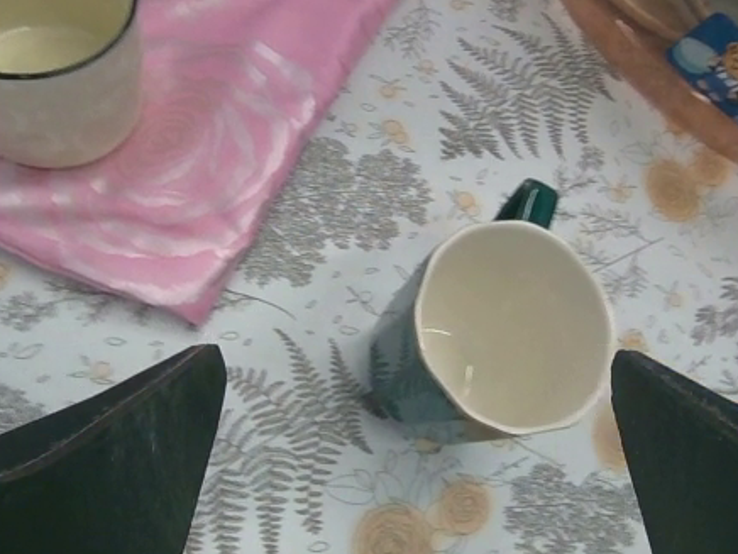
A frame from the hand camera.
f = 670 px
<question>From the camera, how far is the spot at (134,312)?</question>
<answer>around 32.4 centimetres</answer>
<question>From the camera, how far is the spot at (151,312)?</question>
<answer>around 32.5 centimetres</answer>
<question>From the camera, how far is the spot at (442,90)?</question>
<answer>around 40.7 centimetres</answer>
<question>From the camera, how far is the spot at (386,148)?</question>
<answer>around 38.5 centimetres</answer>
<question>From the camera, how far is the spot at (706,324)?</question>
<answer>around 40.3 centimetres</answer>
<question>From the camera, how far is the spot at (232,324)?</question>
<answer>around 33.3 centimetres</answer>
